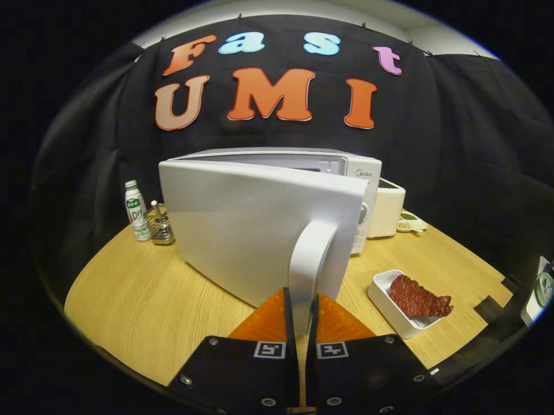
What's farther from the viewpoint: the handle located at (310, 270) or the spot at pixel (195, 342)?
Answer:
The spot at pixel (195, 342).
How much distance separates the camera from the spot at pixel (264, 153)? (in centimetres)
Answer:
Approx. 30.9 centimetres.
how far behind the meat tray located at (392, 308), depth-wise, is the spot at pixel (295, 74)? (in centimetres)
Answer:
Approx. 40.2 centimetres.
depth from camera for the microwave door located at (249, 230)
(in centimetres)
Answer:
Approx. 17.9 centimetres.
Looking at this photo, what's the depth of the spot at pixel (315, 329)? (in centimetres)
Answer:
Approx. 8.2 centimetres.
